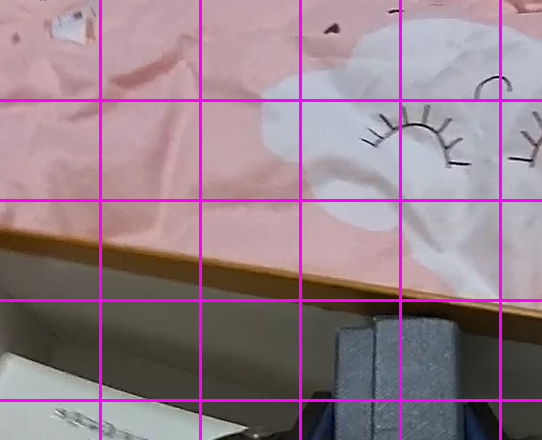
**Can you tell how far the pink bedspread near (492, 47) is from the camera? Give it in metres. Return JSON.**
{"answer_m": 0.317}

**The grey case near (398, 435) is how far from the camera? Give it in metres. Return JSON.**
{"answer_m": 0.119}

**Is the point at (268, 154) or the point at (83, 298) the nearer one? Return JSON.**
{"answer": "point at (83, 298)"}

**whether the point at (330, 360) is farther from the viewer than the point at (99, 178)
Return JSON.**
{"answer": false}

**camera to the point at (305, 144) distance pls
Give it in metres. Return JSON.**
{"answer_m": 0.329}

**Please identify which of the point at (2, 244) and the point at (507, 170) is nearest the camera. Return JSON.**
{"answer": "point at (2, 244)"}

